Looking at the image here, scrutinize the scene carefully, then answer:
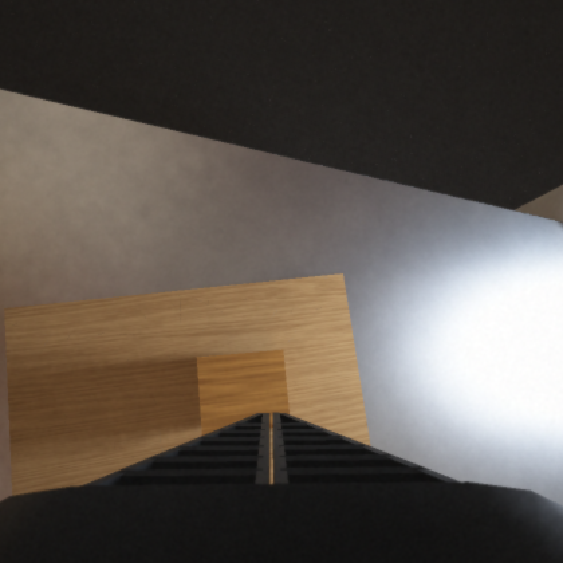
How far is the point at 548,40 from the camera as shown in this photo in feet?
5.102

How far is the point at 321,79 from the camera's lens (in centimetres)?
136.4

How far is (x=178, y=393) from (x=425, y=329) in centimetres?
24.1

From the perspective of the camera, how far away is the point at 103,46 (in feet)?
4.149

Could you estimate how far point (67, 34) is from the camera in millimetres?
1254

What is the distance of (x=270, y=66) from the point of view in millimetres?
1344

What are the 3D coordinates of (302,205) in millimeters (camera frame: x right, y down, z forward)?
(20, -73, 403)

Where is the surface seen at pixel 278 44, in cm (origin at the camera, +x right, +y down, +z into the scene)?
(-1.2, -76.3, 136.5)

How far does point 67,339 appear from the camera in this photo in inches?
13.37

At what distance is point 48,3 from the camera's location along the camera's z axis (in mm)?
1265

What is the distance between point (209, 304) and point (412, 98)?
51.81 inches

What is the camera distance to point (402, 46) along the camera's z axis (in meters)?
1.444

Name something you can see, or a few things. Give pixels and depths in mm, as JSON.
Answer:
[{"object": "block", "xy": [240, 388], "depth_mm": 292}]

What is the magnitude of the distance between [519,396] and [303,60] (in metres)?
1.285

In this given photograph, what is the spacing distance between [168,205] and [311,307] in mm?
164
